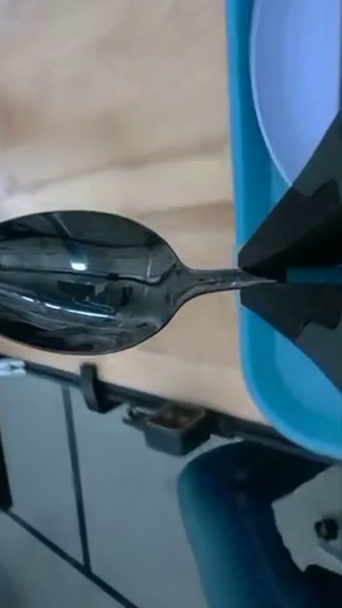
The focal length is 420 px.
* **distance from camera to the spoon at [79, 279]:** 10.4 cm.
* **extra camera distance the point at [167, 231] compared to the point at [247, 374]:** 5.8 cm.
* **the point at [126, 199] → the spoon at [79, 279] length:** 32.0 cm.
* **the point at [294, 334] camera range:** 7.3 cm.
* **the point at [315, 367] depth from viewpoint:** 30.6 cm.
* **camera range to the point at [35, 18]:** 45.2 cm.
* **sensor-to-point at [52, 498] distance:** 251.6 cm.
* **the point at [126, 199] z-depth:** 41.0 cm.
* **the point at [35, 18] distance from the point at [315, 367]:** 44.5 cm.
